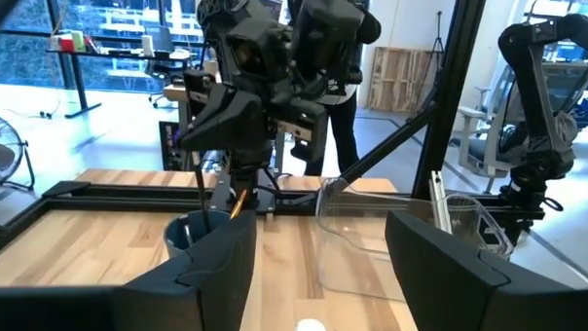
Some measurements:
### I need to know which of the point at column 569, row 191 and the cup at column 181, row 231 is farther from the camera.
the point at column 569, row 191

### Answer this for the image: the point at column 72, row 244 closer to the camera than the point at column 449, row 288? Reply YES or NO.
NO

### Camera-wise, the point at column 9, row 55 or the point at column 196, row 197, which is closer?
the point at column 196, row 197

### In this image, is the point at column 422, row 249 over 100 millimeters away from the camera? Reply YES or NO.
NO

